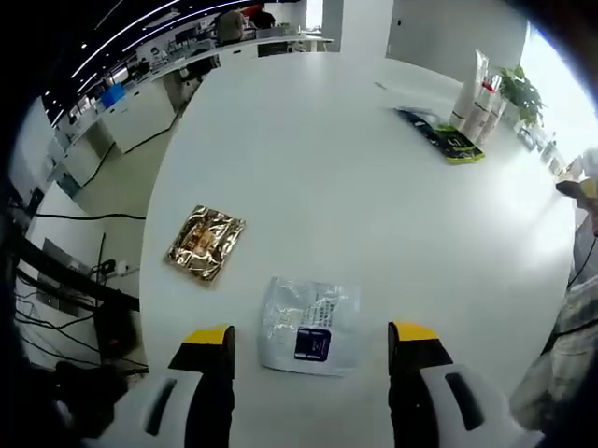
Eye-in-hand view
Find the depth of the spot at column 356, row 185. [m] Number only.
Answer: 0.180
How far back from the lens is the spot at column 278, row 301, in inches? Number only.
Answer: 5.2
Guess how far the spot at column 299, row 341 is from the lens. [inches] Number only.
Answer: 4.6
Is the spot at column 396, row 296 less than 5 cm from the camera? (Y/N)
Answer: N
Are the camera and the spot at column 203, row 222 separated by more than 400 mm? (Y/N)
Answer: N
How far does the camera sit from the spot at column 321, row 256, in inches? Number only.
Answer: 5.8
